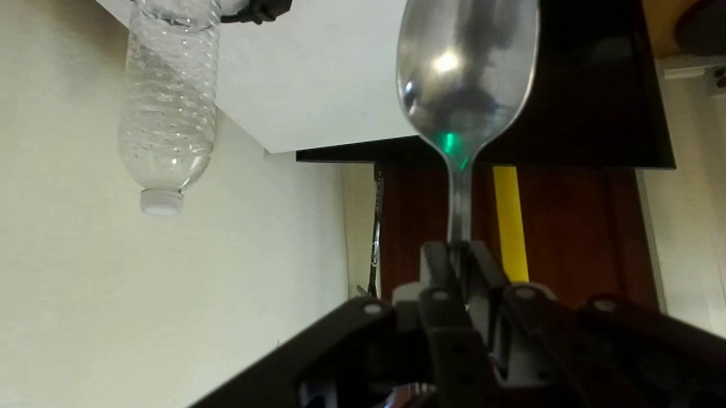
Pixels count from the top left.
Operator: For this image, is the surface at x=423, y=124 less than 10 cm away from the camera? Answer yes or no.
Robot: No.
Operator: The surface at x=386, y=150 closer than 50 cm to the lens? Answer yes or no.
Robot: No.
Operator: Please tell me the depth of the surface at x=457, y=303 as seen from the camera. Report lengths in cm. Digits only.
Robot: 12.2
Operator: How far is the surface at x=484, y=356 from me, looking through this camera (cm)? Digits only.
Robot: 9.4
